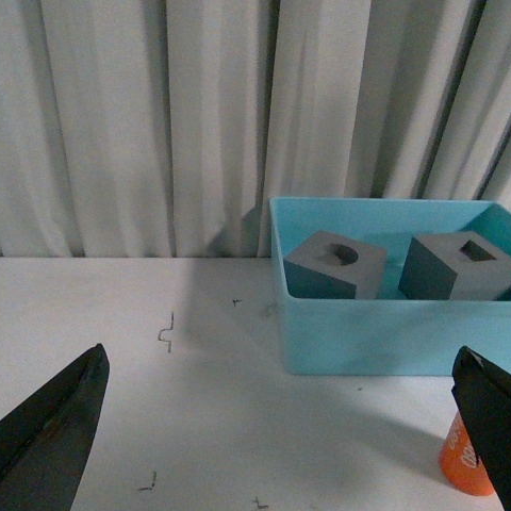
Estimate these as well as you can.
the box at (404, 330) z-depth (metres): 0.398
lateral correction for the round-recess cube at (334, 266) (metres; positive means right): 0.101
measured fingertip distance to the square-recess cube at (462, 266) (metres): 0.438
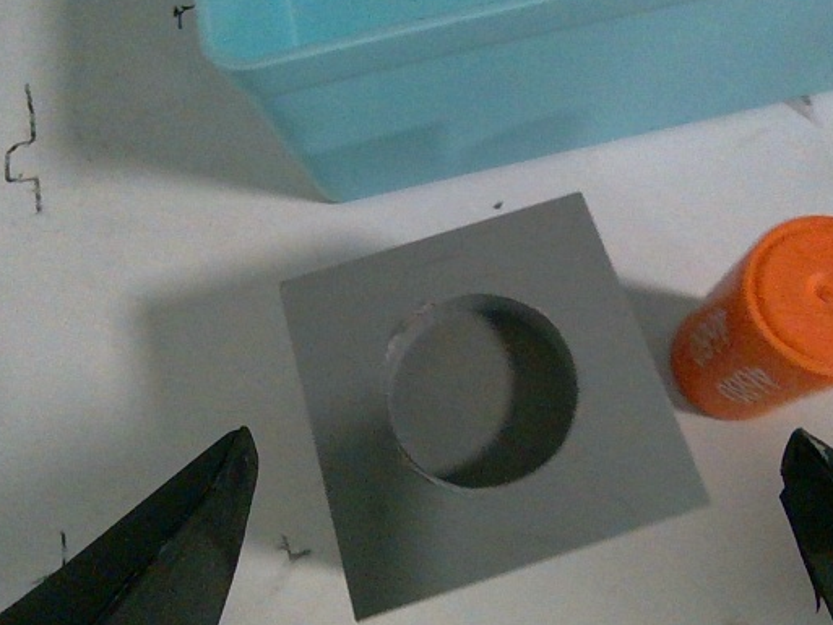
the blue box at (577, 47) z-depth (metres): 0.199
lateral correction for the blue box at (577, 47) (metres; count right as positive): 0.032
